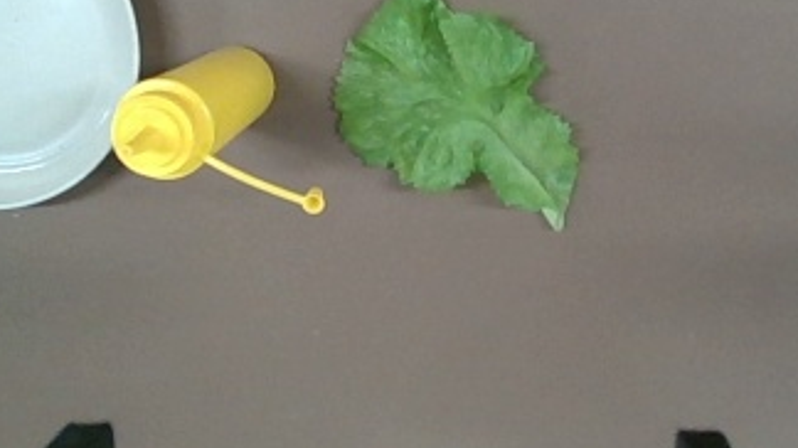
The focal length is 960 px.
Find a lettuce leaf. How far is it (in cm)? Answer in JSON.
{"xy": [459, 107], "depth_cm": 56.3}
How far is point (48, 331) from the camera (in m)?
0.610
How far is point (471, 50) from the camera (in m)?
0.552
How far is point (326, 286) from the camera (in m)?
0.601
